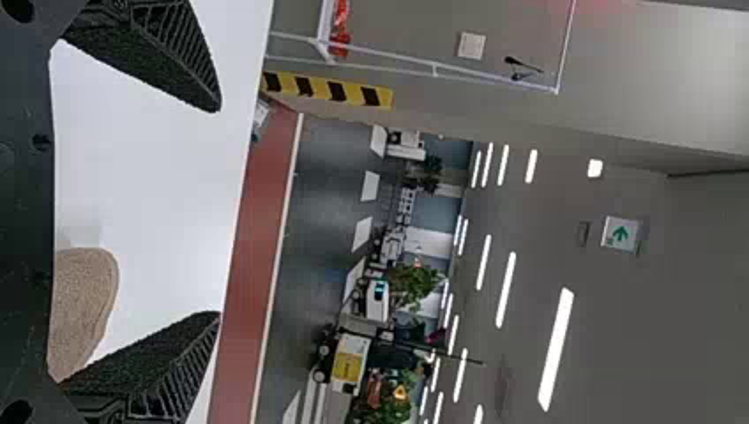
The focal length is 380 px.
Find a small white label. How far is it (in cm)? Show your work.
Location: (622, 228)
Endpoints: (605, 231), (636, 237)
Span in pixels = sqrt((636 - 605)^2 + (237 - 231)^2) = 32 px
Physical span: about 22.1 cm
Depth = focal length * physical span / span in pixels = 380 * 22.1 / 32 = 262.4 cm
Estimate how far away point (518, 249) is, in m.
6.070
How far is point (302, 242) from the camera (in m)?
3.825
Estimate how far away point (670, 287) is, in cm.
240.7
